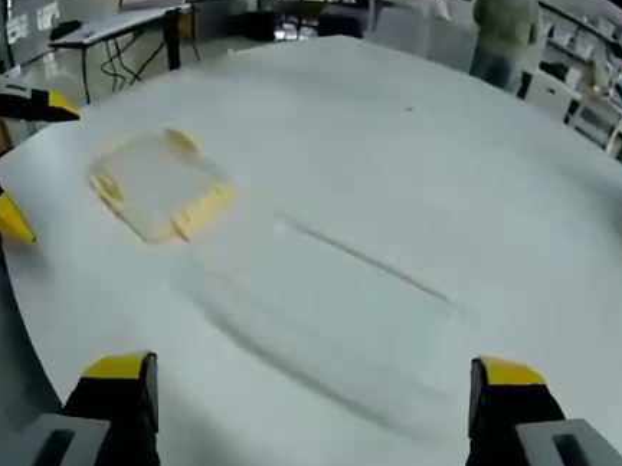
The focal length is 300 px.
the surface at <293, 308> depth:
204 mm
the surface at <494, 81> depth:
1857 mm
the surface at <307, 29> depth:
3534 mm
